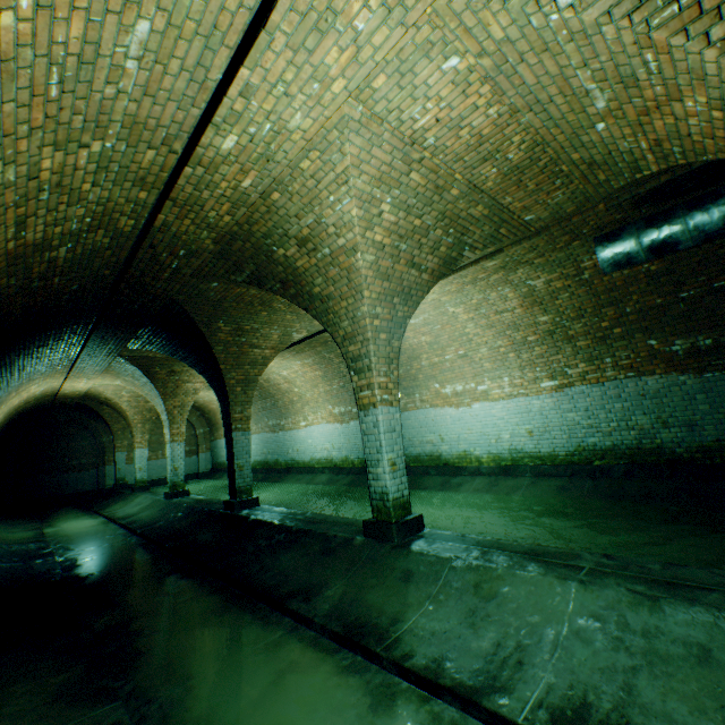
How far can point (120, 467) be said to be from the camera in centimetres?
1905

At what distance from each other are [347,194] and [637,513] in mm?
6648

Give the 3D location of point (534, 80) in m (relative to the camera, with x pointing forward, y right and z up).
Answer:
(3.13, 1.48, 2.43)

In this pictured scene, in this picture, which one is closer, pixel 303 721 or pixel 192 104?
pixel 303 721

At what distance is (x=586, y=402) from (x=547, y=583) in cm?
553

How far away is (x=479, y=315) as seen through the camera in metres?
8.73

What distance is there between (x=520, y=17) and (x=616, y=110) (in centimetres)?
144

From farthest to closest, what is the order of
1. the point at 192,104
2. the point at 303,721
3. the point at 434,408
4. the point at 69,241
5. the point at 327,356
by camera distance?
the point at 327,356 > the point at 434,408 > the point at 69,241 > the point at 192,104 > the point at 303,721

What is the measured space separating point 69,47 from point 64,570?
8.75 metres

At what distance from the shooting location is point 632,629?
2680 millimetres

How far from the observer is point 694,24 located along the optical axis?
2.31 meters

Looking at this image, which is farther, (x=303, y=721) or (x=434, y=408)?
(x=434, y=408)

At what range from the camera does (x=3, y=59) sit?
1.94 m

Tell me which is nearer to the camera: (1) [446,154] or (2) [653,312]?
(1) [446,154]

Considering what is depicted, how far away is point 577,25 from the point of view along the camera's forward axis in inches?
99.5

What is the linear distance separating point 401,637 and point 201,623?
254 cm

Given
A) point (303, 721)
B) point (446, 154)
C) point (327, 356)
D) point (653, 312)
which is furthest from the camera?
point (327, 356)

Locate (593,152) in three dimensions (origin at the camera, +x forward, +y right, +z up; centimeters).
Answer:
(409, 260, 237)

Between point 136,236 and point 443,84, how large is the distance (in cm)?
408

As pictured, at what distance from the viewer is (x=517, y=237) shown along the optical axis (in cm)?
600

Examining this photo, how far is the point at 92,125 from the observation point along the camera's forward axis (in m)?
2.80

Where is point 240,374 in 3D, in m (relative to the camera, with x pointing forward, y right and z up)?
(8.93, -3.00, -0.29)

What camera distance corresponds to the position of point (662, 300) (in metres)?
6.65
